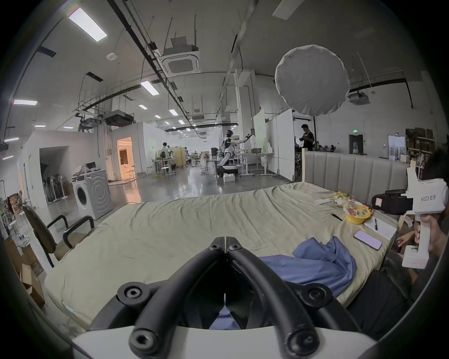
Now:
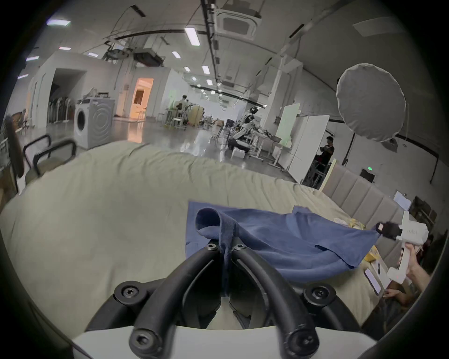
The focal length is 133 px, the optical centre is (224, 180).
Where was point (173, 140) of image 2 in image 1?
[169, 187]
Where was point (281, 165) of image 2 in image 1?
[272, 171]
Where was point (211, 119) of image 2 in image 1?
[196, 154]
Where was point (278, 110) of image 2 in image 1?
[250, 121]
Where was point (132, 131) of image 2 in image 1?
[129, 191]
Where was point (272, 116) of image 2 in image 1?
[247, 129]
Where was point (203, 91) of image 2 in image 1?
[179, 131]
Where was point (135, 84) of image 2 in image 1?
[116, 146]
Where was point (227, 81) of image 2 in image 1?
[196, 115]
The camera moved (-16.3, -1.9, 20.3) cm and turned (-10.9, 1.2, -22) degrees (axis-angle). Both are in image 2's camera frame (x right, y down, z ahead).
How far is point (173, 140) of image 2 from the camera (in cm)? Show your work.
In image 1: (169, 187)
Lens distortion: small
Without the rotation = (169, 187) rotated by (10.9, -1.2, 22) degrees = (171, 140)
Shift in x = 171 - 173 = -2 px, too small to triangulate
Depth ~ 330.9 cm
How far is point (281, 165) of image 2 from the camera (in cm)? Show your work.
In image 1: (272, 171)
Lens distortion: small
Without the rotation = (272, 171) rotated by (10.9, -1.2, 22) degrees = (274, 164)
Shift in x = 274 - 281 = -7 px, too small to triangulate
Depth ~ 402.0 cm
